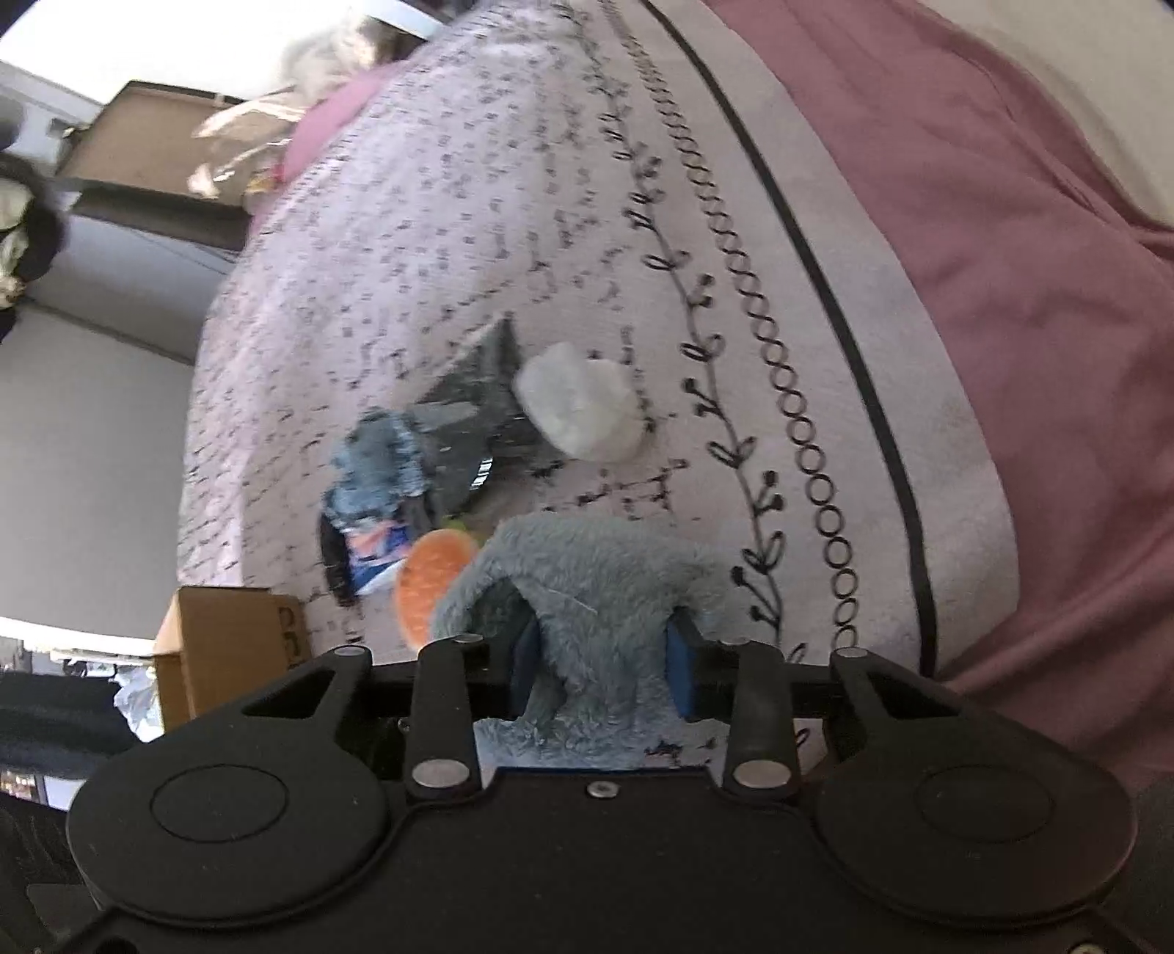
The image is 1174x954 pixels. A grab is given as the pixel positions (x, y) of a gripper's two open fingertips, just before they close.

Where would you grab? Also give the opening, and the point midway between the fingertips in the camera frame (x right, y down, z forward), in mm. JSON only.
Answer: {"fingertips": [[546, 445], [654, 379]], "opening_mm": 53, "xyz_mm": [-2, -28, 217]}

